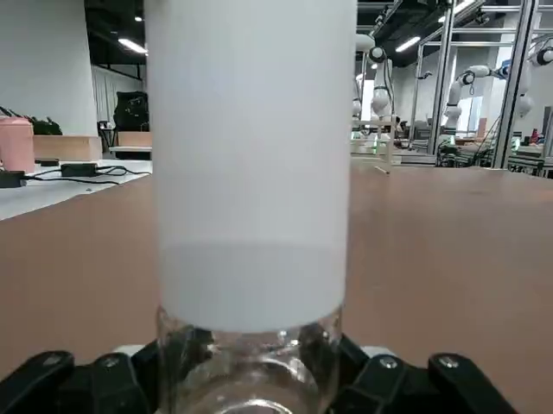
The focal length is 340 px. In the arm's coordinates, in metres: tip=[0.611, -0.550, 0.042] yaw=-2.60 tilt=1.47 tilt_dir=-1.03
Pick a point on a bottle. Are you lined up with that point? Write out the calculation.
Bottle: pixel (252, 196)
Going straight down, the gripper lands at: (260, 398)
Gap right in the image: about 0.003 m
Gap up in the image: about -0.060 m (measured parallel to the ground, though from here the point appears above the landing spot)
Image right, in the arm's axes = (cos(yaw), sin(yaw)) = (cos(-2.60), sin(-2.60)) = (-0.857, -0.516)
Image up, in the arm's axes = (-sin(yaw), cos(yaw)) = (0.516, -0.857)
Move = gap right * image right + gap up * image up = 0.003 * (-0.857, -0.516) + (-0.060) * (0.516, -0.857) = (-0.034, 0.050) m
Goal = tip + move = (0.611, -0.550) + (-0.034, 0.050) = (0.577, -0.500) m
Distance to move = sqrt((-0.034)^2 + 0.050^2) = 0.060 m
Lined up (within 0.02 m)? 0.060 >= 0.02, so no
